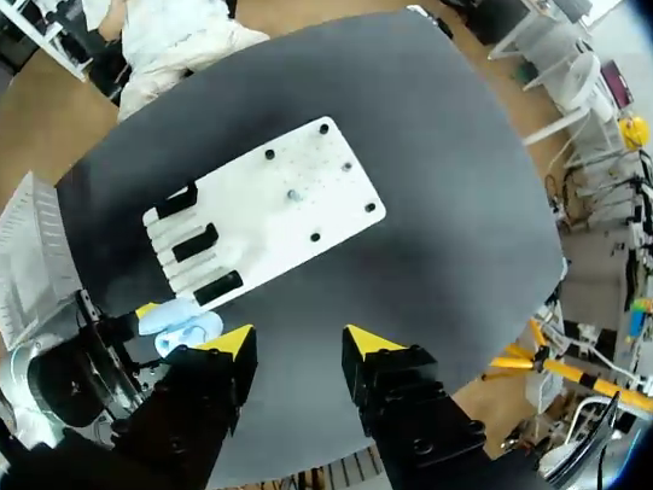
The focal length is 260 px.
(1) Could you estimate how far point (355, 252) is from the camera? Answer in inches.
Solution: It's roughly 12.9 in from the lens.
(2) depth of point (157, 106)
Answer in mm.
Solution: That's 297 mm.
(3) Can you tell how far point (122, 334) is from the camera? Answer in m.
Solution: It's roughly 0.143 m from the lens.
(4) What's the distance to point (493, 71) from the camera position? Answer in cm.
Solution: 127.9 cm, roughly.
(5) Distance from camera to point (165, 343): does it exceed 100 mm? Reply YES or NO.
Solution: YES
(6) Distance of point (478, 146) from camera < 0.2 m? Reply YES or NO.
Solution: NO
